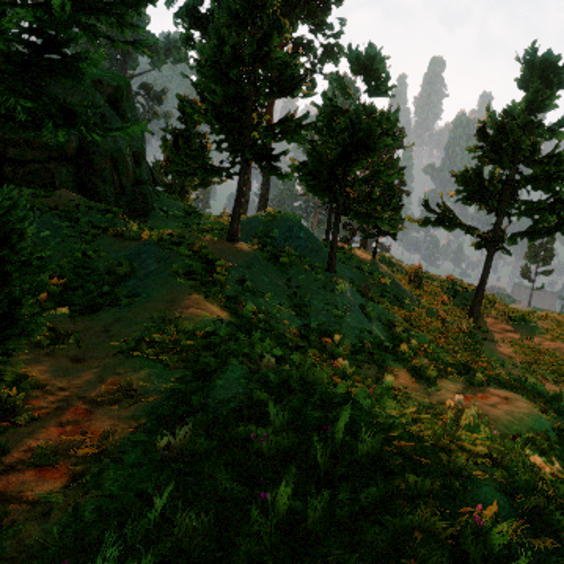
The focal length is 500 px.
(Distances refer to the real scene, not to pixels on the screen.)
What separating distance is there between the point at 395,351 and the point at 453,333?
629 cm

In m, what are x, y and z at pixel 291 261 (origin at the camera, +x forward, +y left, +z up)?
(13.21, -0.31, 0.54)

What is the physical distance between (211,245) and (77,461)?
23.7ft

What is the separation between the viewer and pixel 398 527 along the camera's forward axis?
3726 mm

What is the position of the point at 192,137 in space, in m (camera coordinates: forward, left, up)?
(32.81, 5.44, 9.18)

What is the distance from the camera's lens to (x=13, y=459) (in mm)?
5443

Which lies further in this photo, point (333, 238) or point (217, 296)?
point (333, 238)

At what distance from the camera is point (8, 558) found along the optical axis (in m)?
4.03

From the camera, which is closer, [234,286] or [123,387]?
[123,387]

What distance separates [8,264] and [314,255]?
14146 mm

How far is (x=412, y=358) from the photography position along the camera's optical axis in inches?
480

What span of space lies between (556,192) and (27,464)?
20114 mm

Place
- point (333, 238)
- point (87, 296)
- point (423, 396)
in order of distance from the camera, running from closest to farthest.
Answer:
1. point (423, 396)
2. point (87, 296)
3. point (333, 238)

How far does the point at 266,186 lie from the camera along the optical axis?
3019 centimetres

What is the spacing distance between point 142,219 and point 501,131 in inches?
524

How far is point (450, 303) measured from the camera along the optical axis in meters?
21.8

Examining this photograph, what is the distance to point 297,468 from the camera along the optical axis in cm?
461

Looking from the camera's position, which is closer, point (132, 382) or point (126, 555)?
point (126, 555)

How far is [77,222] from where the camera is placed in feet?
43.3

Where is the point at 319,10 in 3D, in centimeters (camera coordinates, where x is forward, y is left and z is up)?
(2885, -228, 1586)

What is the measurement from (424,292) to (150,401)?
17.0 metres

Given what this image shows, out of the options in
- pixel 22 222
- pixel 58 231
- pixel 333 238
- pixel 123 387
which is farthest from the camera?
pixel 333 238

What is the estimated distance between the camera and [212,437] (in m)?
5.39
